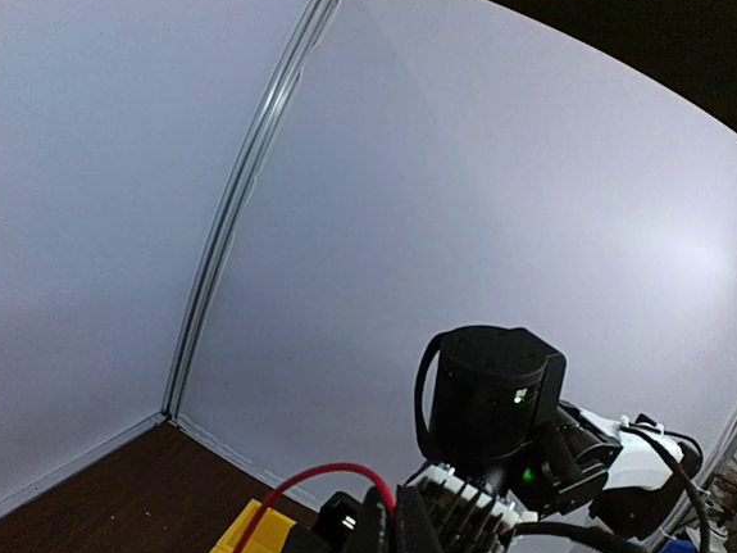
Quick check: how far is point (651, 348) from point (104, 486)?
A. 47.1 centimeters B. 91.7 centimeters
B
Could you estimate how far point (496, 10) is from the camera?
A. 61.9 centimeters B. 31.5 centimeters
A
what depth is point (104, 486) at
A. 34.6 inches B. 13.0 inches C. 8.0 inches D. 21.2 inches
D
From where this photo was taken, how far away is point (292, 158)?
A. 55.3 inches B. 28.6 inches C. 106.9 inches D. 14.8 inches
B
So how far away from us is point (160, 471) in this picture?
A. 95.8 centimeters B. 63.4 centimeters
B
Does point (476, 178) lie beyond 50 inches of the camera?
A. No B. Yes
A
